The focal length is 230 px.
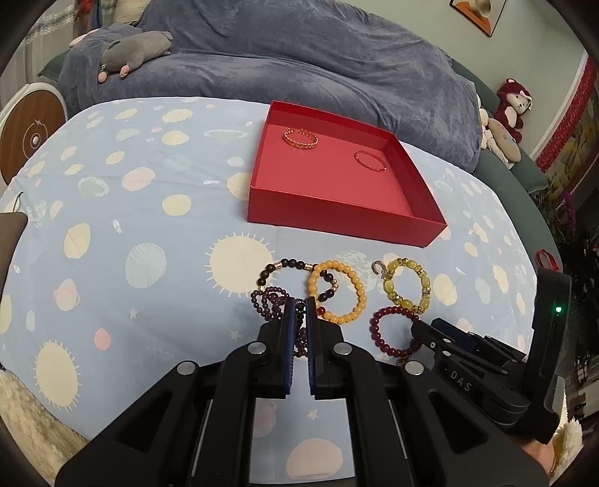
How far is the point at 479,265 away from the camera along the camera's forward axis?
12.18 inches

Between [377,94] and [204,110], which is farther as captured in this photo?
[377,94]

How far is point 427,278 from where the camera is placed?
254 mm

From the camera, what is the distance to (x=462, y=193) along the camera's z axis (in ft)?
1.470

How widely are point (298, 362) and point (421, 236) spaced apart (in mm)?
212

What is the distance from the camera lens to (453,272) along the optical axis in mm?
281

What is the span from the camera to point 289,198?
213 millimetres

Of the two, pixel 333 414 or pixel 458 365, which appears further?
pixel 333 414

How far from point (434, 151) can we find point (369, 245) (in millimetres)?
986

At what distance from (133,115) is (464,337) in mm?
626

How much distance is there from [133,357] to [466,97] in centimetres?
175.3

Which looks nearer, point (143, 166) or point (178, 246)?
point (178, 246)

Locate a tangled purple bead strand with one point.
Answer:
[270, 300]

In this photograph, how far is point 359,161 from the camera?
37.1 cm

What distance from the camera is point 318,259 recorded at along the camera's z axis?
237 mm

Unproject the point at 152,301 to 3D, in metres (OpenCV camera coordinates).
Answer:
(-0.129, 0.050, 0.167)

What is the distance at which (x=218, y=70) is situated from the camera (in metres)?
0.693

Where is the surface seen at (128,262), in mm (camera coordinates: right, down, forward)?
(-166, 18, 178)
